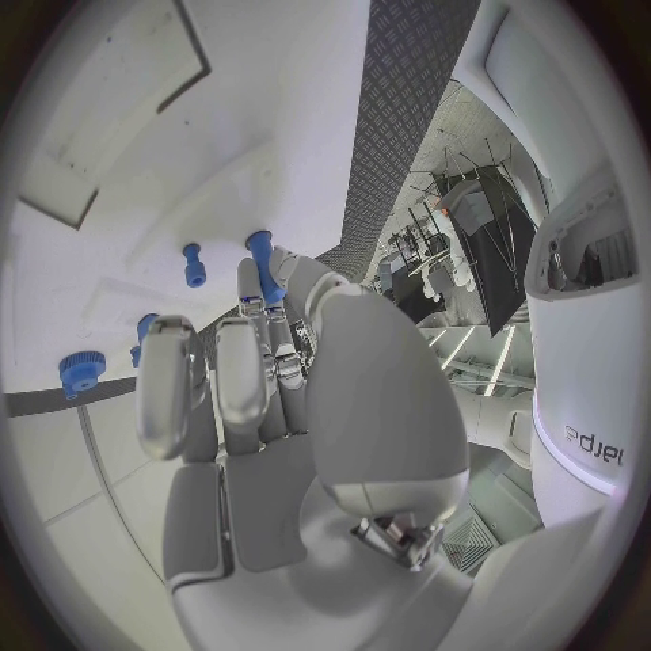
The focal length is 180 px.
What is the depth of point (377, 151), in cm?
11.0
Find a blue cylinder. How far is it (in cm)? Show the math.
Pixel: (195, 271)
Endpoints: (192, 244), (197, 286)
Span in the image = √((197 − 192)² + (286 − 244)²) = 42 px
Actual span ≈ 2.2 cm
Depth = focal length × actual span / span in the image = 180 × 2.2 / 42 = 9.4 cm
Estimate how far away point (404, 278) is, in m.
2.21
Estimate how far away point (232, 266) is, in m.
0.14
